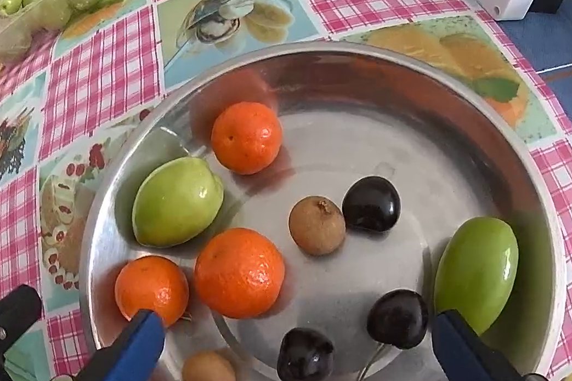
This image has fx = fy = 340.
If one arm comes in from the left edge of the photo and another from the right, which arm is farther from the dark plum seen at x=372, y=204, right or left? left
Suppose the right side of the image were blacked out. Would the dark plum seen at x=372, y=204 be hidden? yes
